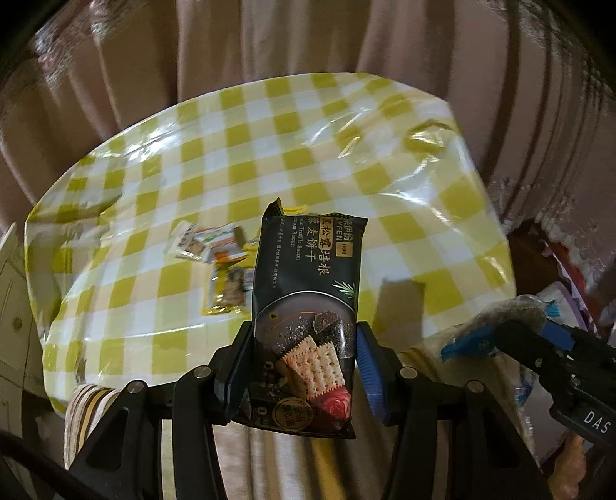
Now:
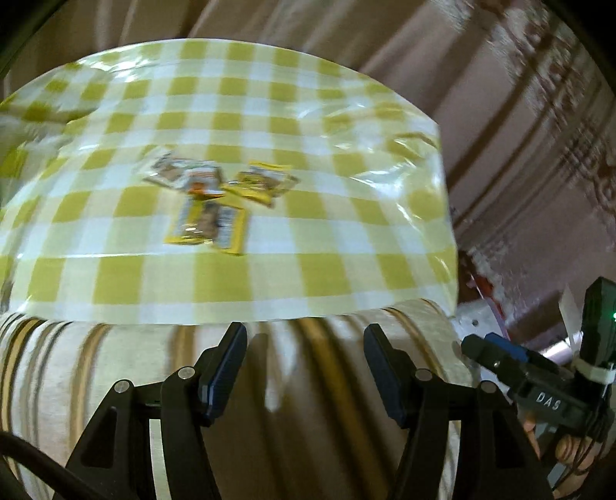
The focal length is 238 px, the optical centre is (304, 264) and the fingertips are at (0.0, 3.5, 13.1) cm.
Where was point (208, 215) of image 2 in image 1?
[233, 283]
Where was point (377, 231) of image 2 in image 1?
[413, 248]
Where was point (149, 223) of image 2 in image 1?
[187, 298]
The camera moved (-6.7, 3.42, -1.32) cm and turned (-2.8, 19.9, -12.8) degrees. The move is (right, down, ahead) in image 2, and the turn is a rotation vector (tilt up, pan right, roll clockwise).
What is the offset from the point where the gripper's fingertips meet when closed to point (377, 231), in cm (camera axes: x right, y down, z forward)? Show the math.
Same point in image 1: (413, 248)
Lens distortion: too large to triangulate
Depth by eye ≈ 34.0 cm
Right of the camera ≈ 10.8 cm
Down from the camera ≈ -5.0 cm
From the fingertips = (right, down, depth) − fingertips = (10.8, -5.0, 34.0) − (0.0, 3.5, 13.1) = (10.8, -8.5, 20.9) cm
Is that point where the fingertips would close? no
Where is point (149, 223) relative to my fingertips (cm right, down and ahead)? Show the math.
Same point in image 1: (187, 298)
Lens distortion: too large to triangulate
Depth by eye ≈ 22.5 cm
Right of the camera ≈ -17.6 cm
Down from the camera ≈ -4.7 cm
From the fingertips = (right, down, depth) − fingertips = (-17.6, -4.7, 22.5) − (0.0, 3.5, 13.1) = (-17.6, -8.2, 9.4) cm
Is that point where the fingertips would close? no
